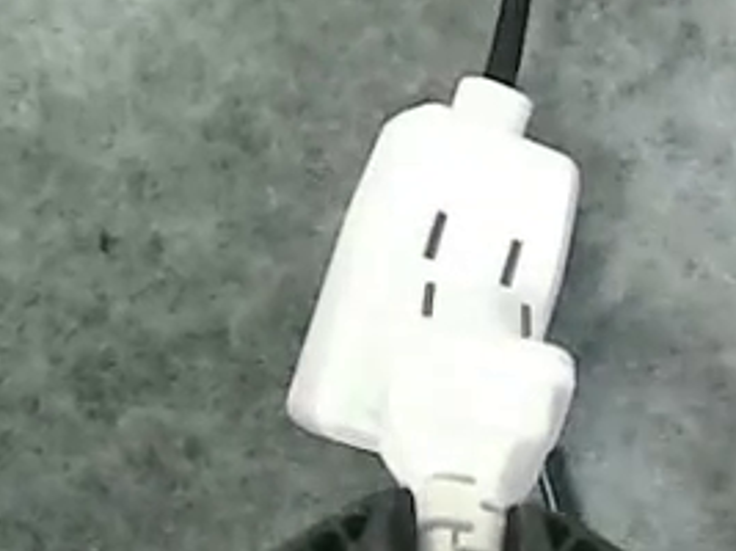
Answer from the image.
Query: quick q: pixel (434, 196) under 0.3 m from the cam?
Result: Yes.
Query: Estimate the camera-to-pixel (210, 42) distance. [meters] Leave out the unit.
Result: 0.207
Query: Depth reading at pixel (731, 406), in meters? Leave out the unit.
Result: 0.185
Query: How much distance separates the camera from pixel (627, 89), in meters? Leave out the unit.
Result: 0.195
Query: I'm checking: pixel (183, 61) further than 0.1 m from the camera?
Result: Yes.
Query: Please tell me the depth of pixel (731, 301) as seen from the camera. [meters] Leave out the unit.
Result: 0.188
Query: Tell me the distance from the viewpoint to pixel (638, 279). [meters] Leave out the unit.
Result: 0.190
